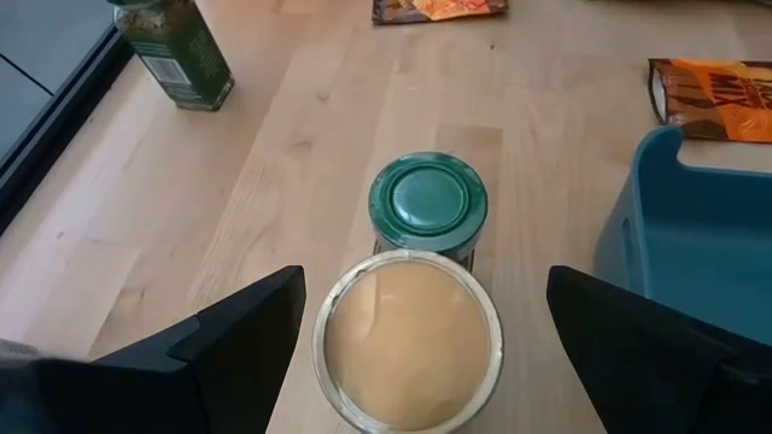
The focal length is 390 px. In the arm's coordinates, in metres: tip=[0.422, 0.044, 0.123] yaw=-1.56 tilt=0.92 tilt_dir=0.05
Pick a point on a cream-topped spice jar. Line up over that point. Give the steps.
Cream-topped spice jar: pixel (408, 344)
Where the gripper would land: (424, 308)
Offset right in the picture ≈ -0.005 m
Offset up in the picture ≈ -0.011 m
Picture right, in the arm's axes = (cos(yaw), sin(yaw)) = (cos(-1.56), sin(-1.56)) = (0.011, -1.000)
Picture up, in the arm's axes = (-sin(yaw), cos(yaw)) = (1.000, 0.011)
Move = offset right × picture right + offset up × picture up = -0.005 × (0.011, -1.000) + (-0.011) × (1.000, 0.011) = (-0.011, 0.005) m
New position = tip + move = (0.422, 0.044) + (-0.011, 0.005) = (0.411, 0.049) m
Distance to move = √((-0.011)² + 0.005²) = 0.012 m
Already lined up (within 0.02 m)? 0.012 < 0.02, so yes
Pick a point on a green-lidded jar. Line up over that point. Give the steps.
Green-lidded jar: pixel (427, 201)
Where the gripper would land: (424, 308)
Offset right in the picture ≈ 0.003 m
Offset up in the picture ≈ 0.041 m
Picture right, in the arm's axes = (cos(yaw), sin(yaw)) = (cos(-1.56), sin(-1.56)) = (0.011, -1.000)
Picture up, in the arm's axes = (-sin(yaw), cos(yaw)) = (1.000, 0.011)
Move = offset right × picture right + offset up × picture up = 0.003 × (0.011, -1.000) + 0.041 × (1.000, 0.011) = (0.041, -0.003) m
New position = tip + move = (0.422, 0.044) + (0.041, -0.003) = (0.463, 0.041) m
Distance to move = √(0.041² + (-0.003)²) = 0.041 m
Already lined up (within 0.02 m)? 0.041 ≥ 0.02, so no
